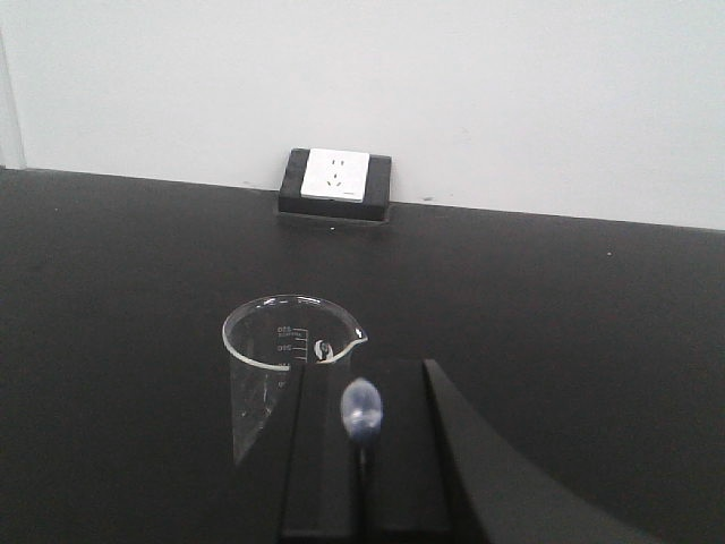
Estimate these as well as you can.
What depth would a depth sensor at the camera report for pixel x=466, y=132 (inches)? ~31.2 inches
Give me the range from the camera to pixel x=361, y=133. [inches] ~31.8 inches
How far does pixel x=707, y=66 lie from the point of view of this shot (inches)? ~28.5 inches
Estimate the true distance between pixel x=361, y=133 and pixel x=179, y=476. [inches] ~22.4 inches
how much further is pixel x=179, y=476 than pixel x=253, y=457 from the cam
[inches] ~10.0 inches
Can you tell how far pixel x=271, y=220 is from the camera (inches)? ~29.4 inches
